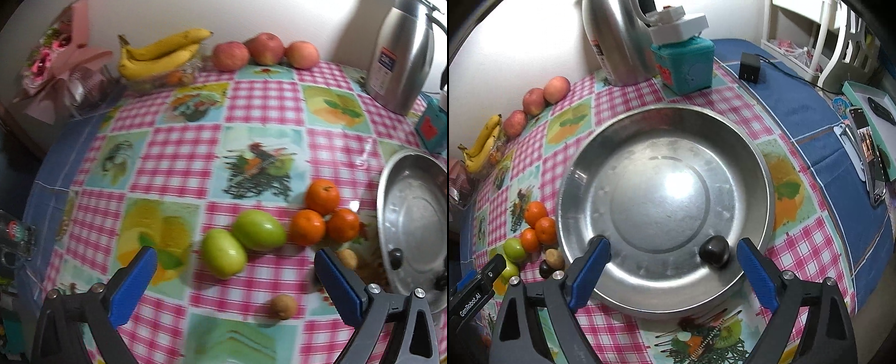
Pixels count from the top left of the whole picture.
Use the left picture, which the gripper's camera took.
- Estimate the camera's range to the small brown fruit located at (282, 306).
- 13.8 cm
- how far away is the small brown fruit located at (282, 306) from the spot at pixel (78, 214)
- 33.5 cm
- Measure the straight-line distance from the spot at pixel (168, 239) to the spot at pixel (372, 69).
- 46.6 cm
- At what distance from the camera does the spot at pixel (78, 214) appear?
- 25.7 cm
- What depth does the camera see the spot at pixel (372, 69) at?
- 23.6 cm
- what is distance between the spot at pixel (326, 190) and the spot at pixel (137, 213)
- 23.4 cm
